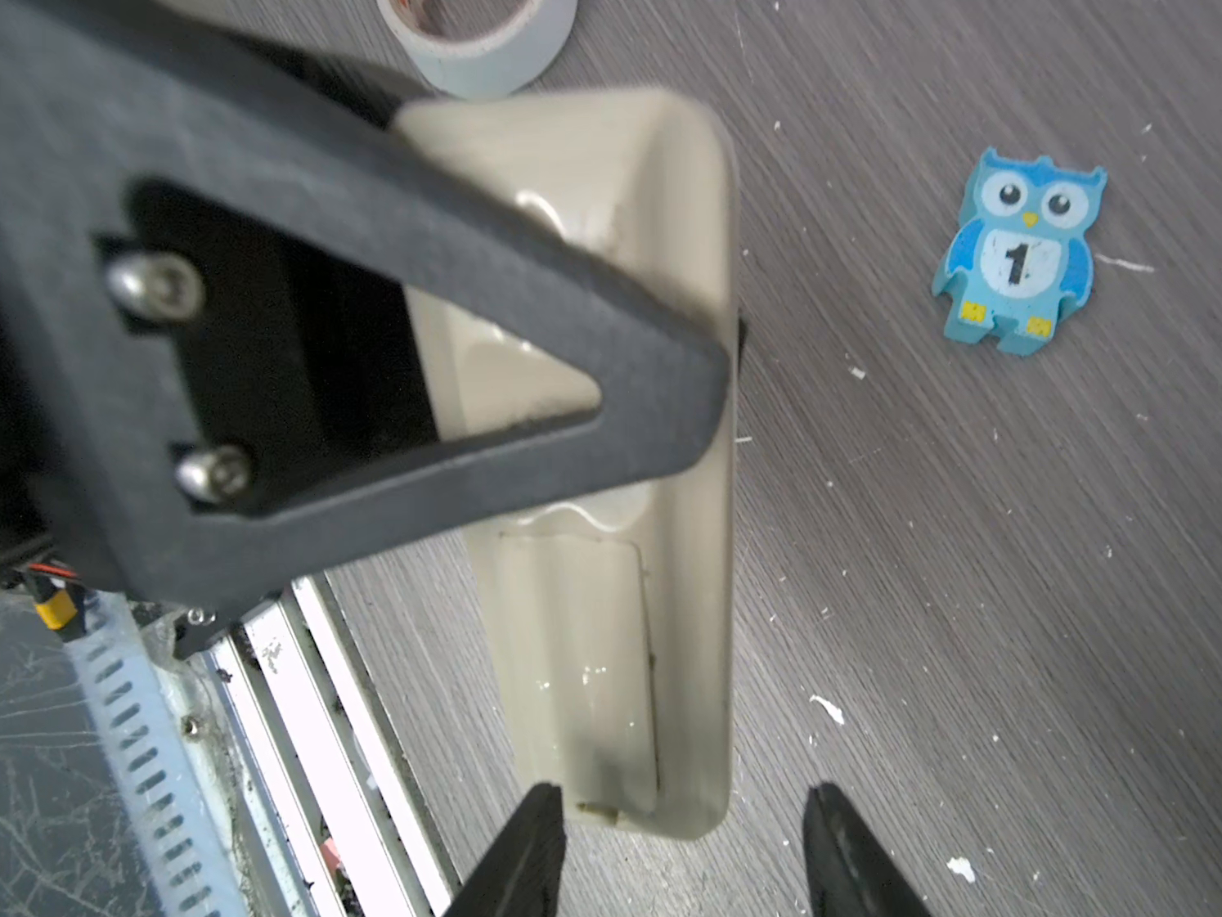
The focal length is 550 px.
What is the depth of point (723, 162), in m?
0.068
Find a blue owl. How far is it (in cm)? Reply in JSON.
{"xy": [1013, 274], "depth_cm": 21.8}
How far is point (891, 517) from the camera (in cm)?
23.4
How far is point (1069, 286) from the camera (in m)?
0.214
